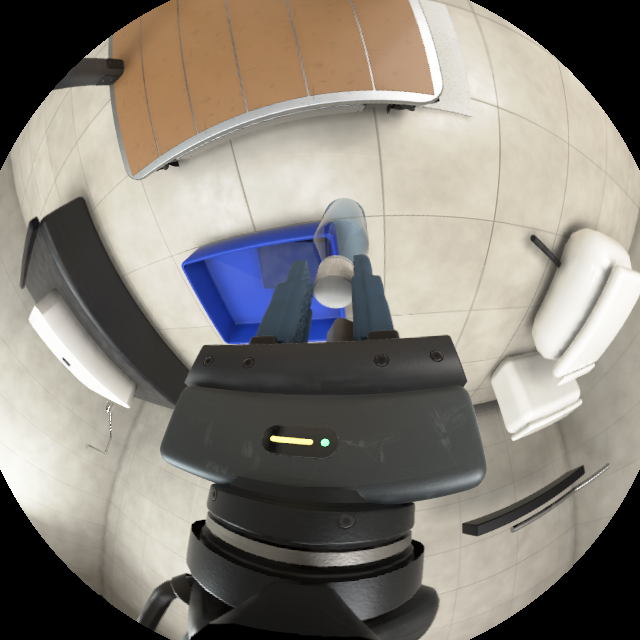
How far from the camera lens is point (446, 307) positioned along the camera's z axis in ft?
1.870

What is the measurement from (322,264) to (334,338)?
7.4cm

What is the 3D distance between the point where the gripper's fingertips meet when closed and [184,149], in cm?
34.6

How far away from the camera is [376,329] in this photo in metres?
0.083

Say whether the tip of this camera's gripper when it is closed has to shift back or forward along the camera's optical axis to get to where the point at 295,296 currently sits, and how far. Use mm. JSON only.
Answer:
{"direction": "back", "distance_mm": 39}

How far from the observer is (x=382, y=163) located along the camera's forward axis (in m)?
0.337

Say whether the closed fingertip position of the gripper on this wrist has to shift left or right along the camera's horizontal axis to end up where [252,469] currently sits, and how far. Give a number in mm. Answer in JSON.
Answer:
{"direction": "left", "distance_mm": 25}

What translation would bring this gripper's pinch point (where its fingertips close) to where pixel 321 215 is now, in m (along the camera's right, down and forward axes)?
(-0.005, -0.198, 0.281)

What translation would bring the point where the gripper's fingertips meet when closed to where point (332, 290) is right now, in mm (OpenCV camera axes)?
(0, 11, 6)

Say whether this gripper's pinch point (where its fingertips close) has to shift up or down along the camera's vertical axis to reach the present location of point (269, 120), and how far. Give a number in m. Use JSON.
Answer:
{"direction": "up", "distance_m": 0.270}

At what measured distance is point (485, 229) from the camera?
388 mm

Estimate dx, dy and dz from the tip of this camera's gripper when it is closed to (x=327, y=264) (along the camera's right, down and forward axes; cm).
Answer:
(-0.3, -0.9, 0.9)

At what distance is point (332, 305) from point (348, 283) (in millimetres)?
25

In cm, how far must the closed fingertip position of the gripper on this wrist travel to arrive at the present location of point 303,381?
10.4

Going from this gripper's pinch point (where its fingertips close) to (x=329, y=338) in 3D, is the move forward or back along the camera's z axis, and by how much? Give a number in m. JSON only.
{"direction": "back", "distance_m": 0.025}

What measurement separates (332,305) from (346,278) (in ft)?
0.090

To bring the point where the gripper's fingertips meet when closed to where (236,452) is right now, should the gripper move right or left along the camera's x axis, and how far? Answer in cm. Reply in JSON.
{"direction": "left", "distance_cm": 3.0}

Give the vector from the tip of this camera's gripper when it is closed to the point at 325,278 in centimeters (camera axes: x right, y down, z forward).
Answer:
(-0.5, 0.3, -0.1)

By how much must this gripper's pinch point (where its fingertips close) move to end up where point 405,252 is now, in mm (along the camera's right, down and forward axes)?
(199, -131, 321)

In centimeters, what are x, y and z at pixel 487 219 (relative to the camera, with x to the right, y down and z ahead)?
(41.4, -24.8, 36.9)
